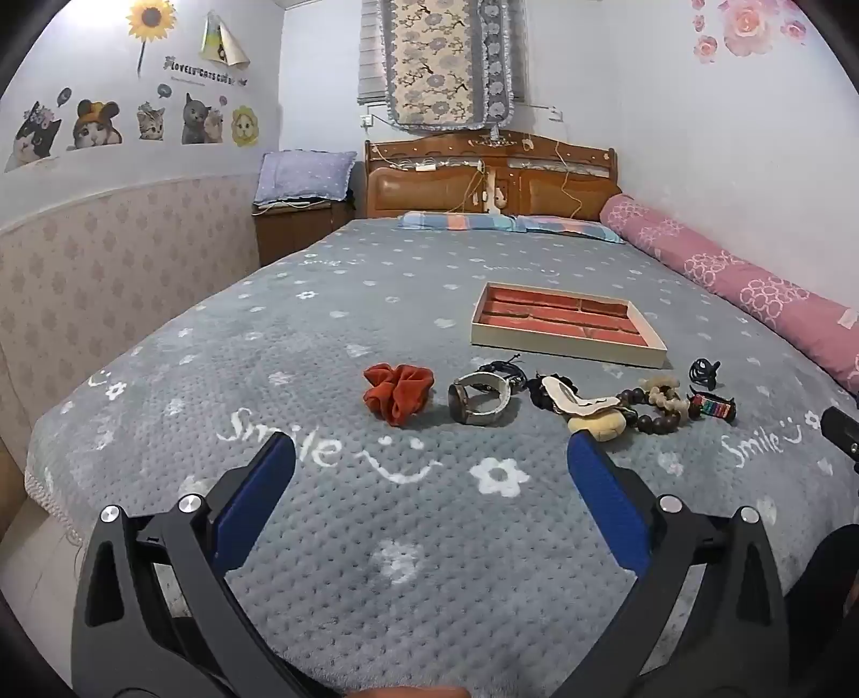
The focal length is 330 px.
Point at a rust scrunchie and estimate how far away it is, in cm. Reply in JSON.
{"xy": [398, 393], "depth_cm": 33.1}
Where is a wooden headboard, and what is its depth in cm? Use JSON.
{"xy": [517, 173], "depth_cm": 195.9}
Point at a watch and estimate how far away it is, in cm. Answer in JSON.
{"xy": [457, 398], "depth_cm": 34.7}
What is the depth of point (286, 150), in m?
2.057
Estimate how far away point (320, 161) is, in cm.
187.2
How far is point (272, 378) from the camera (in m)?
0.405
